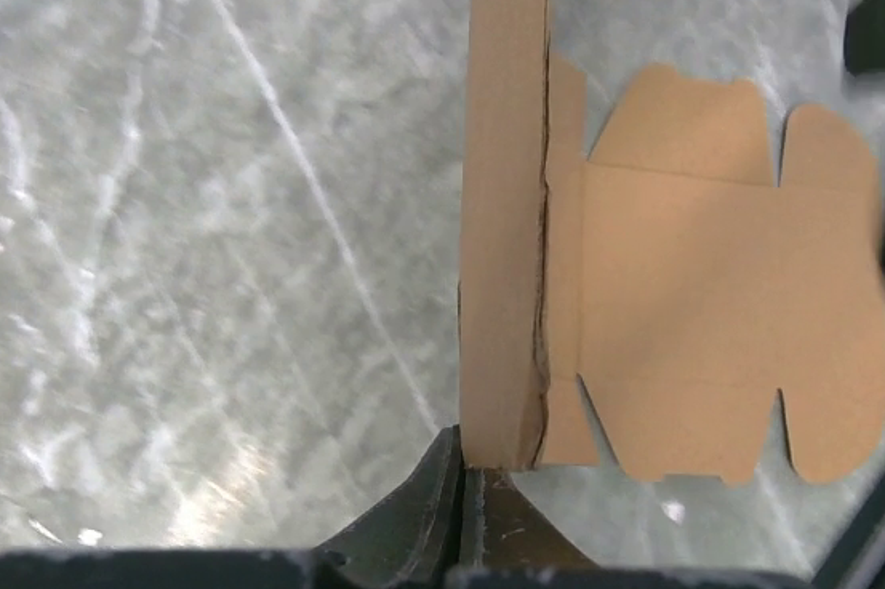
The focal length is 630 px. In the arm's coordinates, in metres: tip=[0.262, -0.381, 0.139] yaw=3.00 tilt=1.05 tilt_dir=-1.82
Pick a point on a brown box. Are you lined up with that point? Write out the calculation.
Brown box: pixel (648, 269)
Going straight down, the gripper lands at: (431, 455)
Gap right in the picture ≈ 0.099 m
Gap up in the picture ≈ 0.087 m
Picture right, in the arm's axes = (cos(yaw), sin(yaw)) = (cos(3.00), sin(3.00)) = (-0.990, 0.141)
Picture up, in the arm's axes = (-sin(yaw), cos(yaw)) = (-0.141, -0.990)
Move = gap right × picture right + gap up × picture up = 0.099 × (-0.990, 0.141) + 0.087 × (-0.141, -0.990) = (-0.110, -0.072) m
Target = tip + move = (0.262, -0.381) + (-0.110, -0.072) = (0.152, -0.453) m
Distance to move = √((-0.110)² + (-0.072)²) = 0.131 m
Lined up (within 0.02 m)? 0.131 ≥ 0.02, so no
